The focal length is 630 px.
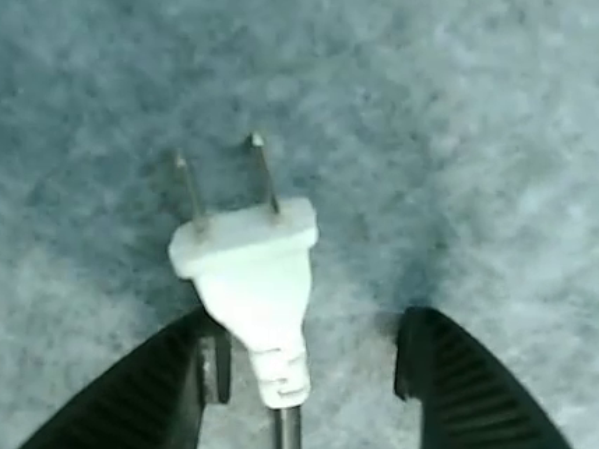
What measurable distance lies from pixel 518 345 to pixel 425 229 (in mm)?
31

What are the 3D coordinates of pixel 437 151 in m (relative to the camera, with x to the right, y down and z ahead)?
(0.023, -0.012, 0.103)

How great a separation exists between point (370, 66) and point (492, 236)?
3.7 cm

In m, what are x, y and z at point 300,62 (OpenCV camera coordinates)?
(0.000, -0.025, 0.096)

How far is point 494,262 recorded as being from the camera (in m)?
0.112

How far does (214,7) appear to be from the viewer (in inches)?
3.63

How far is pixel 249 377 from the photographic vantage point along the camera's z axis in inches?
4.81

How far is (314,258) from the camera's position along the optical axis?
110 mm

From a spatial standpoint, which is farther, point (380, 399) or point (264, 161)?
point (380, 399)

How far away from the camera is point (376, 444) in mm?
131

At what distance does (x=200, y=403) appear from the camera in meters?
0.108

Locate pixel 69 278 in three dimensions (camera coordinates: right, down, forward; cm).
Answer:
(-4.1, 1.0, 11.2)

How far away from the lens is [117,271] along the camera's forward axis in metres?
0.111

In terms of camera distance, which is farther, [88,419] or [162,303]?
[162,303]

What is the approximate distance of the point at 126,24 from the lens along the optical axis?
9.3cm

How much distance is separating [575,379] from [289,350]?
5.6cm

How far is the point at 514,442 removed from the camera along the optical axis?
0.087 metres

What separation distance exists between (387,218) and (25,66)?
0.207 ft

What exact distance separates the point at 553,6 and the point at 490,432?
0.063m

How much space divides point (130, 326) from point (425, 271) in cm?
5.5

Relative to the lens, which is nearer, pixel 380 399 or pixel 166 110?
pixel 166 110
